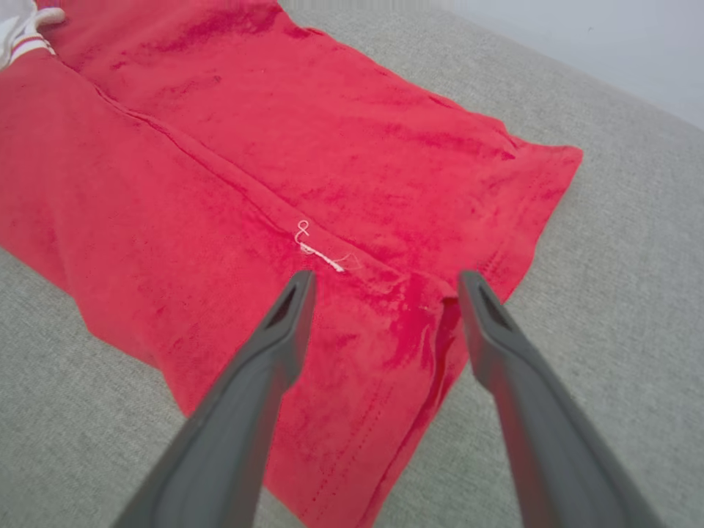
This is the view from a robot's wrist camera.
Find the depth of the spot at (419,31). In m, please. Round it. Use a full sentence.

From where the picture was taken, the spot at (419,31) is about 0.29 meters away.

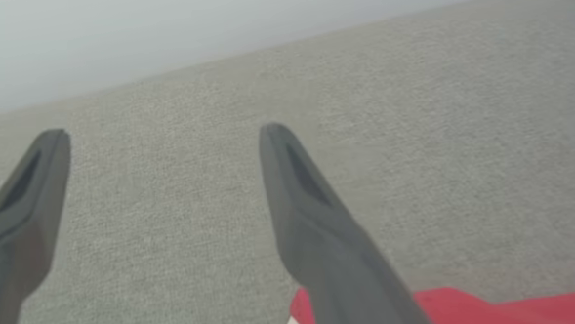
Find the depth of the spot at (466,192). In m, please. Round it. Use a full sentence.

From where the picture was taken, the spot at (466,192) is about 0.28 meters away.

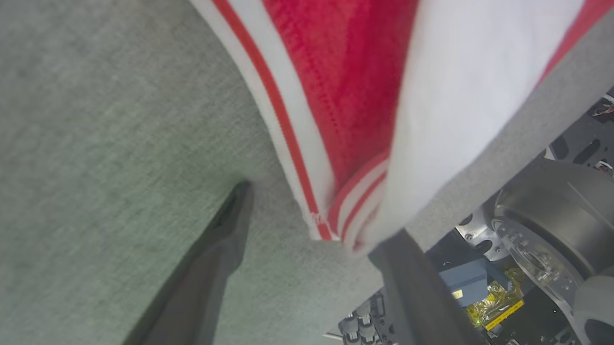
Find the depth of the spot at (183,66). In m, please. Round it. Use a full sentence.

From where the picture was taken, the spot at (183,66) is about 0.08 meters away.

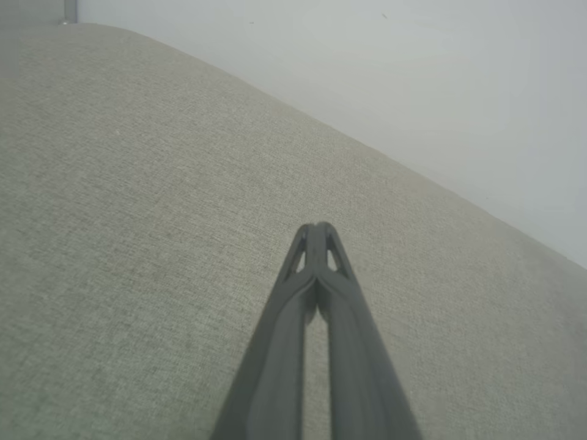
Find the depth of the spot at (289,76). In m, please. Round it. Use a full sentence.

From where the picture was taken, the spot at (289,76) is about 0.60 meters away.

